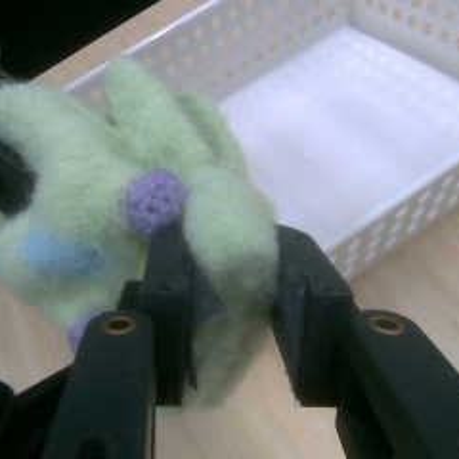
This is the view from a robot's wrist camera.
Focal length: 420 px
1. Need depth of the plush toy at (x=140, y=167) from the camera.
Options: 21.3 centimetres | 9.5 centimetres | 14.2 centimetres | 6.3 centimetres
9.5 centimetres
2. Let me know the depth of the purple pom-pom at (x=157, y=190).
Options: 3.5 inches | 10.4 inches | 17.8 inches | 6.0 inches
3.5 inches
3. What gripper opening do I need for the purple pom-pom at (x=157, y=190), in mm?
14 millimetres
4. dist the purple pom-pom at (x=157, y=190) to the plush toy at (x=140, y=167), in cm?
1.0 centimetres
